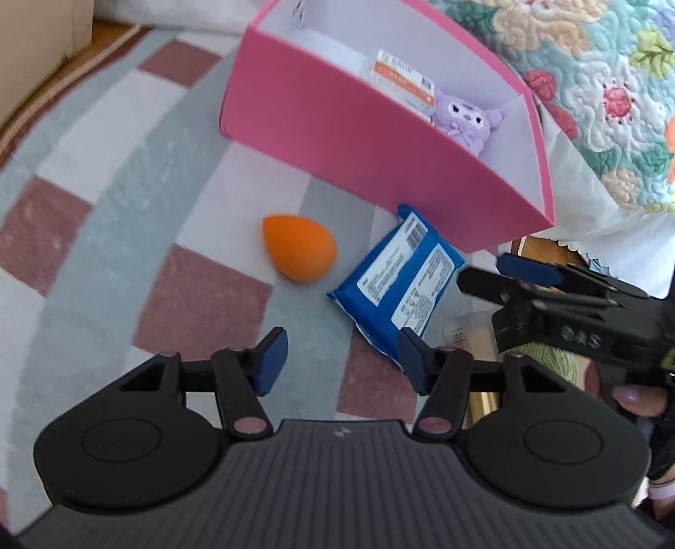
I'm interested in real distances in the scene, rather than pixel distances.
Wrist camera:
What is the direct line distance between the spot at (x=246, y=83) and the spot at (x=172, y=460)? Reply in plain English.
Answer:
The distance is about 20.4cm.
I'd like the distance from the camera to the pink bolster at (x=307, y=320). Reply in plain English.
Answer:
I can't answer that: there isn't a pink bolster in the photo.
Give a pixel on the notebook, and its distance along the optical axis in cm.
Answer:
I can't see the notebook here.
How far is the spot at (x=270, y=242) from the orange egg-shaped sponge at (x=301, y=247)? Reply in plain English.
Answer:
Straight line: 2.2cm.
How much distance lies between the checked rug at (x=126, y=178) and the spot at (x=514, y=407), point to point? Reply in plain English.
Answer:
It comes to 24.4cm.
